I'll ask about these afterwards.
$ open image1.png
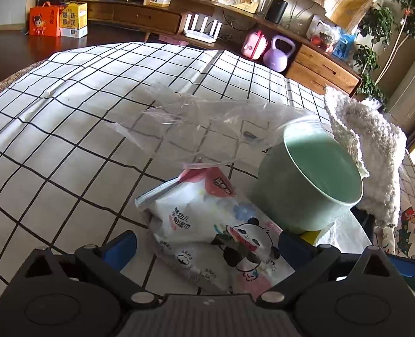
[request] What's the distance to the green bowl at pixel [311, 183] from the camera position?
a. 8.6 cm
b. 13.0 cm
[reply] b
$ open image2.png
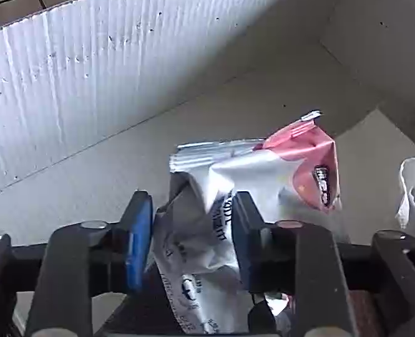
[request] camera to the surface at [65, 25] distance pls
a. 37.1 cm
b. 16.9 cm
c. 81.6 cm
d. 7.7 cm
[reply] b
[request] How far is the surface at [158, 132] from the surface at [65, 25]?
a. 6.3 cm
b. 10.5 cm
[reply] b
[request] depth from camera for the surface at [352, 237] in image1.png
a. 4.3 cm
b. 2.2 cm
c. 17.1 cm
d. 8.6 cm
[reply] c
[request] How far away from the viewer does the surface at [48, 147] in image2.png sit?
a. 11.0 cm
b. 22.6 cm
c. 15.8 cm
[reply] b
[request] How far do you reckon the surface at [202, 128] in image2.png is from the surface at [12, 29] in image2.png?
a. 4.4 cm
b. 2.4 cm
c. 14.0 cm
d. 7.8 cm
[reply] c
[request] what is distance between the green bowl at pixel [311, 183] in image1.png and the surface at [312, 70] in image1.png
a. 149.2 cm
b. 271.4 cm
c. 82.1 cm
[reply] a
